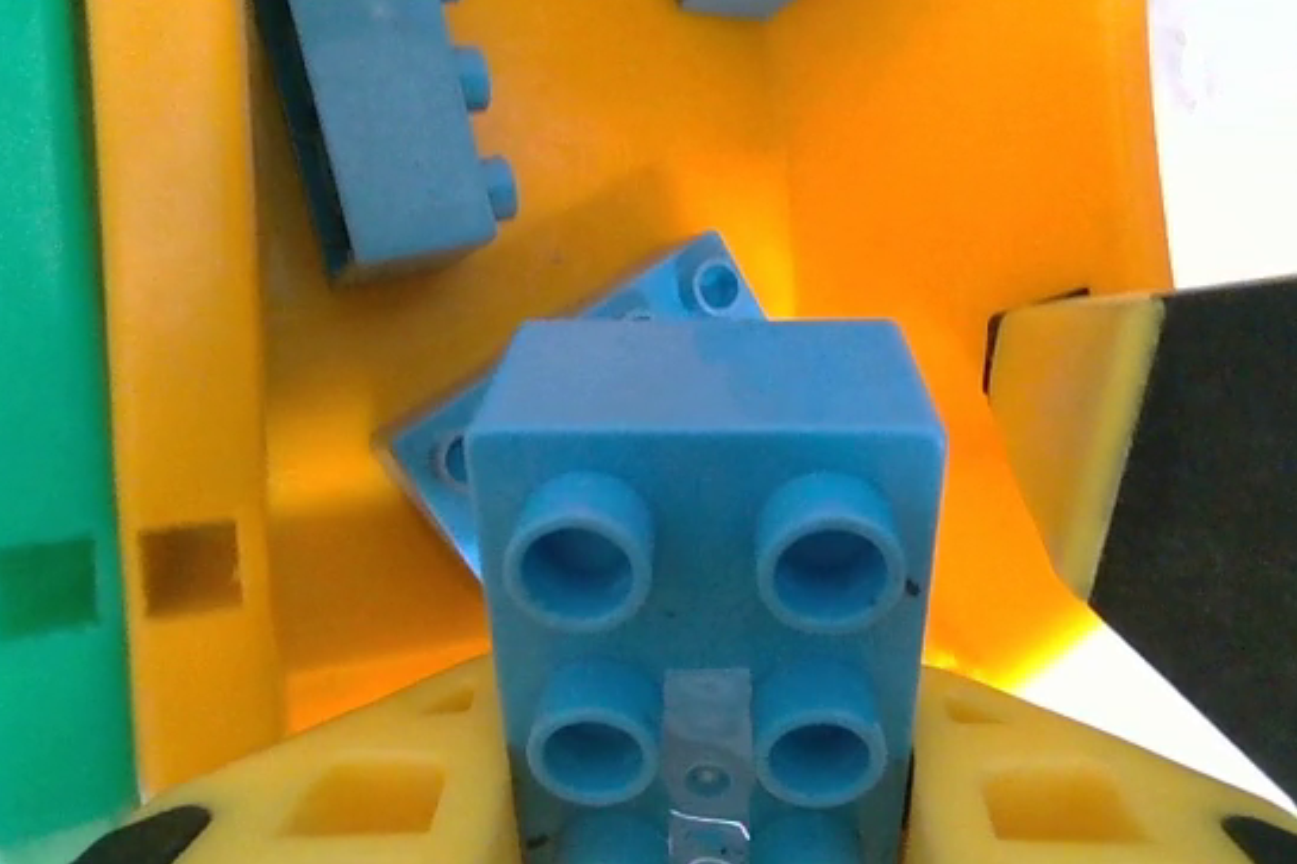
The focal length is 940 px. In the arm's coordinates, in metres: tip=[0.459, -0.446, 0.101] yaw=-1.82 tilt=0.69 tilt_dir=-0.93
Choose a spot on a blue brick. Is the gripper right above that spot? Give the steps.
Blue brick: pixel (710, 484)
Where the gripper would land: (713, 713)
Error right in the image ≈ -0.017 m
Error up in the image ≈ 0.026 m
Image right, in the arm's axes = (cos(yaw), sin(yaw)) = (cos(-1.82), sin(-1.82)) = (-0.247, -0.969)
Image up, in the arm's axes = (-sin(yaw), cos(yaw)) = (0.969, -0.247)
Move = error right * image right + error up * image up = -0.017 * (-0.247, -0.969) + 0.026 * (0.969, -0.247) = (0.029, 0.010) m
New position = tip + move = (0.459, -0.446) + (0.029, 0.010) = (0.488, -0.436) m
Distance to move = sqrt(0.029^2 + 0.010^2) = 0.031 m
Lined up (within 0.02 m)? 0.031 >= 0.02, so no
